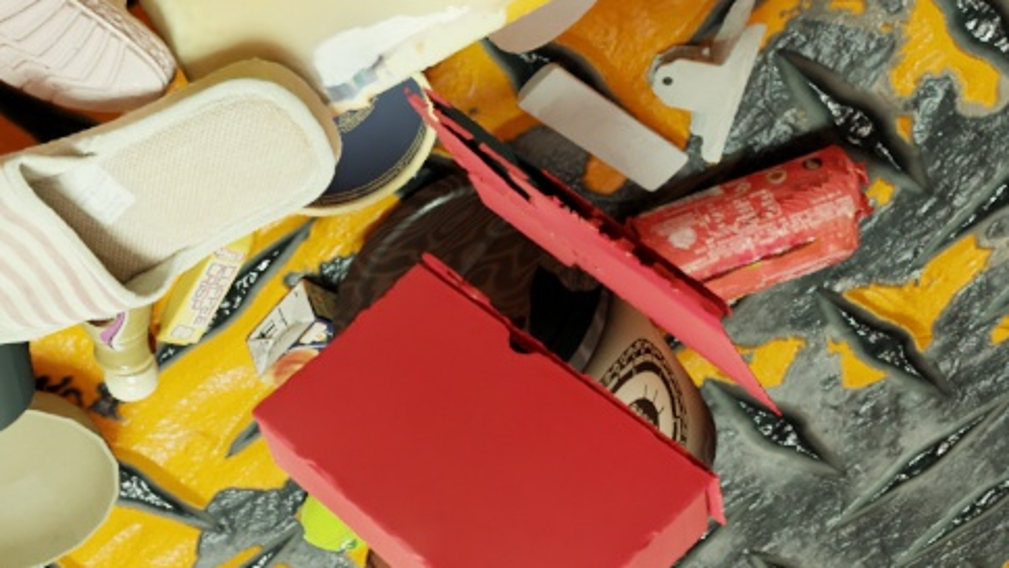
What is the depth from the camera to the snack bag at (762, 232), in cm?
121.7
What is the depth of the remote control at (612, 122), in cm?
116.6
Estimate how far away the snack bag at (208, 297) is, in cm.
116.5
